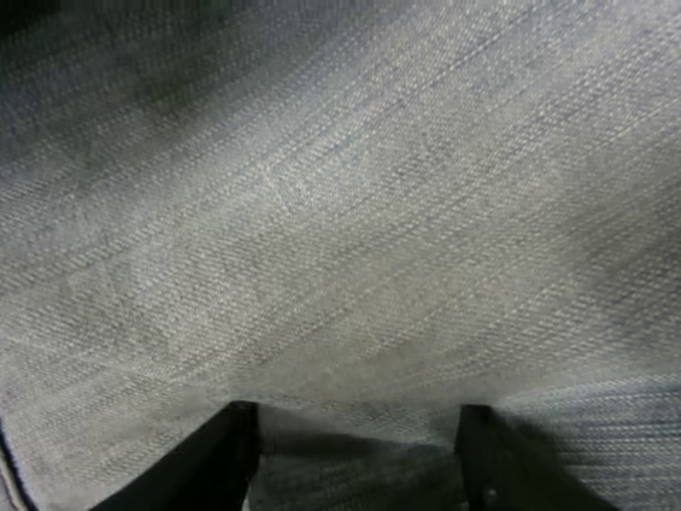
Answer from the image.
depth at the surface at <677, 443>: 0.090 metres
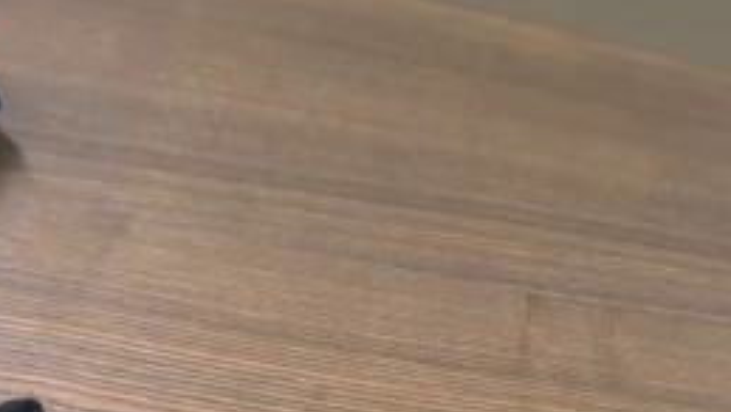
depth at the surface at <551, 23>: 0.613 metres
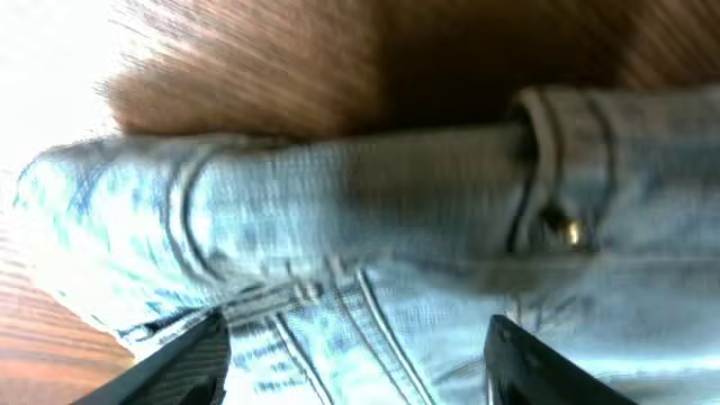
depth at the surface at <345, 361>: 0.130 metres
